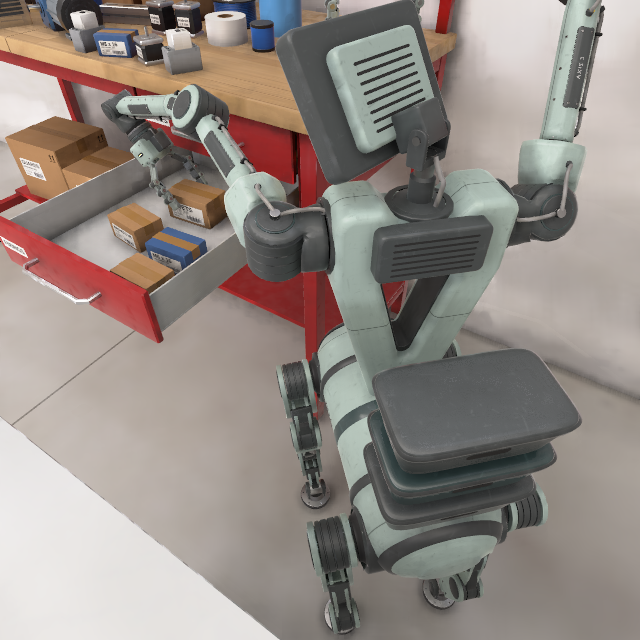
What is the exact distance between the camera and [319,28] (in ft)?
1.898

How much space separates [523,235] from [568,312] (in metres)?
1.166

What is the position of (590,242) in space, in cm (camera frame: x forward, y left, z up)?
(154.8, -88.0, 25.2)

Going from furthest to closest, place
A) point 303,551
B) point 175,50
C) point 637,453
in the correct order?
point 637,453 > point 303,551 > point 175,50

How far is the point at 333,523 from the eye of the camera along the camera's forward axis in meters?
0.850

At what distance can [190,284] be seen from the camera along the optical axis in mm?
950

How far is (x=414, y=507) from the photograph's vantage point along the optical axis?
693mm

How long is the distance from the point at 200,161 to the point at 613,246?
51.87 inches

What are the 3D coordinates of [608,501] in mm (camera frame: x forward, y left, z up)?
(1513, -917, -577)

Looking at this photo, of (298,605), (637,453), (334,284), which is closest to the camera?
(334,284)

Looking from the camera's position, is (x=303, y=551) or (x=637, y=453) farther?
(x=637, y=453)

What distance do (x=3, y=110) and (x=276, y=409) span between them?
114.92 inches

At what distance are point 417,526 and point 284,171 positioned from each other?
784 millimetres

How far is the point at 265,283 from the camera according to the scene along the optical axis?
6.465 ft

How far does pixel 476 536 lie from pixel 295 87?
72.8 centimetres

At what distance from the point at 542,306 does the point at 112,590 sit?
1.747 metres

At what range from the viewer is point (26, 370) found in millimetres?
1892

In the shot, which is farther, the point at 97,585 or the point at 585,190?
the point at 585,190

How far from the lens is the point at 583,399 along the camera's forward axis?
70.76 inches

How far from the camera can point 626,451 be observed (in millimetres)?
1640

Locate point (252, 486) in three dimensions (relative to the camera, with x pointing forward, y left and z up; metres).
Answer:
(1.546, 0.219, -0.541)

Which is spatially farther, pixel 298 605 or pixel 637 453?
pixel 637 453

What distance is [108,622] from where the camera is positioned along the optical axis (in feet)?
1.183
